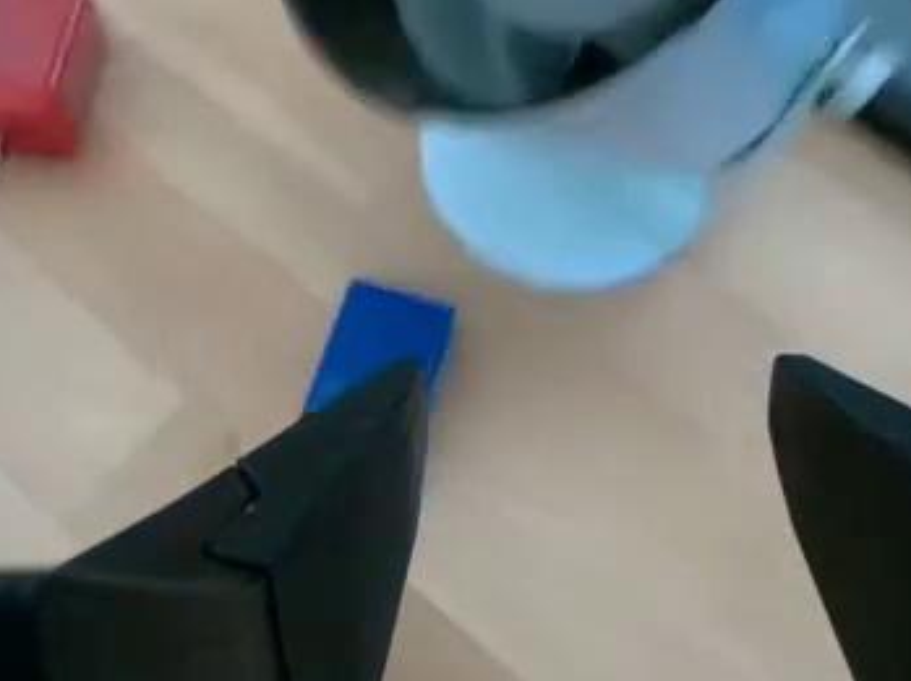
Sweeping upward from the bottom border of the picture, would the red block at (1,82) be reached after the blue block at (390,322)?
yes
Dragging the mouse pointer from the blue block at (390,322) to the red block at (1,82) in this image, which way would it move, right or left?
left
To narrow the gap between the red block at (1,82) and the blue block at (390,322) by nudging only the blue block at (390,322), which side of the blue block at (390,322) do you touch, left or right, in the camera's view?
right
